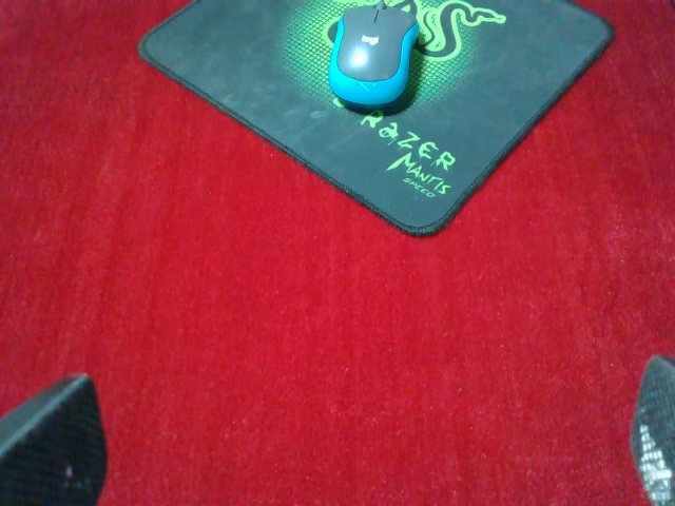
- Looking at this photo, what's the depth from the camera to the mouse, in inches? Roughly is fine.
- 17 inches
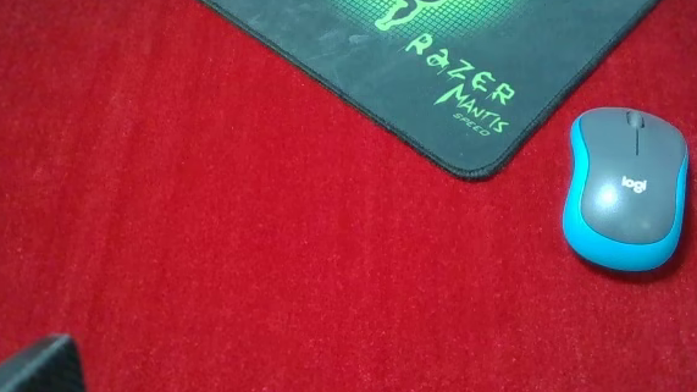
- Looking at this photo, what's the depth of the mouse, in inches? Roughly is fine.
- 14 inches
